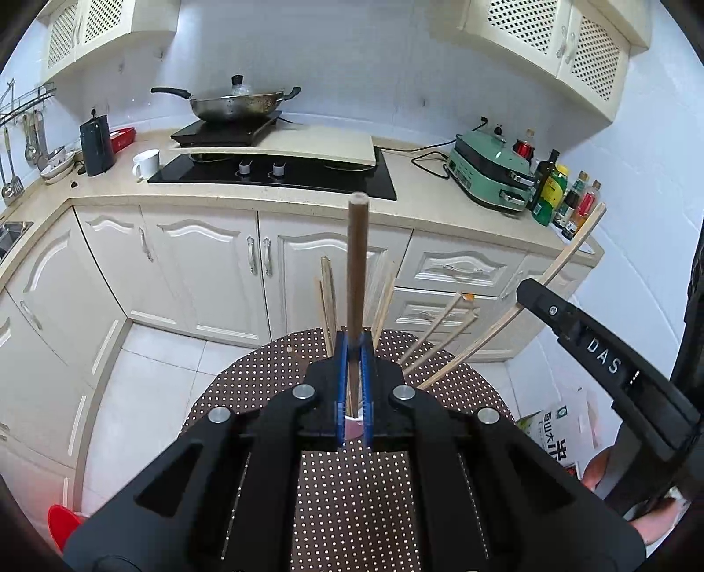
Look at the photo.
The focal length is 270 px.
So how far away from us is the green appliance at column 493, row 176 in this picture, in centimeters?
70.5 cm

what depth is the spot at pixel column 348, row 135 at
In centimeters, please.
82.8 cm

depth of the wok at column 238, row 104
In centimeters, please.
60.5 cm

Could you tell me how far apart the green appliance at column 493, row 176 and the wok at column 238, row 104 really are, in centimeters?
77.2 cm

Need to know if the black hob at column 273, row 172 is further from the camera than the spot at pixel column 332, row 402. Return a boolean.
True

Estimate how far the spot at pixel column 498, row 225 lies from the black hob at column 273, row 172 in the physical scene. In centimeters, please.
65.3 cm

